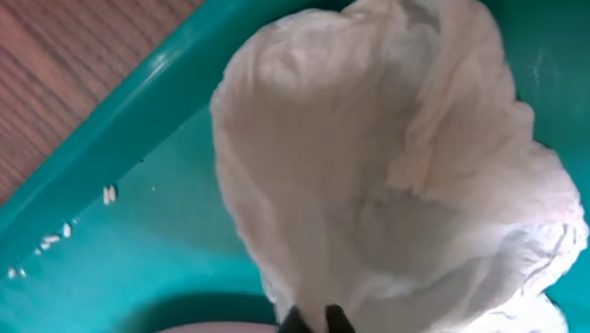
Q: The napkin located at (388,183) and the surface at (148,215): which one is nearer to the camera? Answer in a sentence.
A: From the camera's viewpoint, the closer of the napkin located at (388,183) and the surface at (148,215) is the napkin located at (388,183).
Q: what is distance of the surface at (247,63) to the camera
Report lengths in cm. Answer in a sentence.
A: Seen from the camera, the surface at (247,63) lies at a depth of 9.1 centimetres.
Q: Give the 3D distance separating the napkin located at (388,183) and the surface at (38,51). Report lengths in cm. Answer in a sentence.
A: From the napkin located at (388,183) to the surface at (38,51) it is 10.4 centimetres.
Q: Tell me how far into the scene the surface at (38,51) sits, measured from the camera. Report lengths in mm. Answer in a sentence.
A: The z-distance from the camera to the surface at (38,51) is 114 millimetres.
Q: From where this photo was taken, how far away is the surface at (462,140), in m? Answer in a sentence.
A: In camera coordinates, the surface at (462,140) has a depth of 0.089 metres.
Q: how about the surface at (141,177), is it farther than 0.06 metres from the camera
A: Yes
